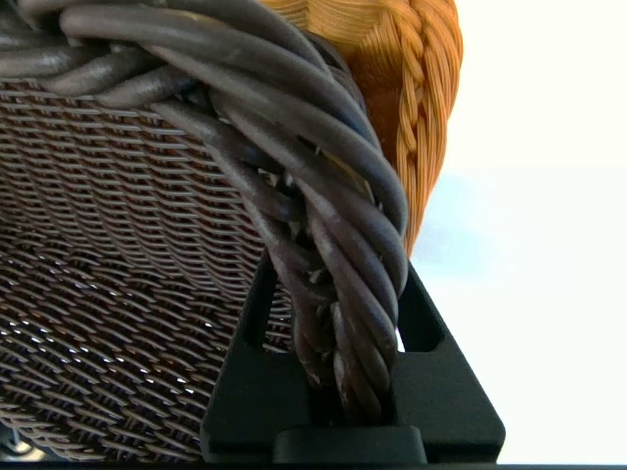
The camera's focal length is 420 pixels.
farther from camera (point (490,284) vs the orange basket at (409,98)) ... point (490,284)
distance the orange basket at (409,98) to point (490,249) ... 16.8 centimeters
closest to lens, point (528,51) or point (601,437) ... point (528,51)
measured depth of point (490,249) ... 26.0 centimeters
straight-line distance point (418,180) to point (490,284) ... 16.4 centimeters
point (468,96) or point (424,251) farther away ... point (424,251)
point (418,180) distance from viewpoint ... 13.1 centimeters
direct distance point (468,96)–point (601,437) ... 23.8 centimeters
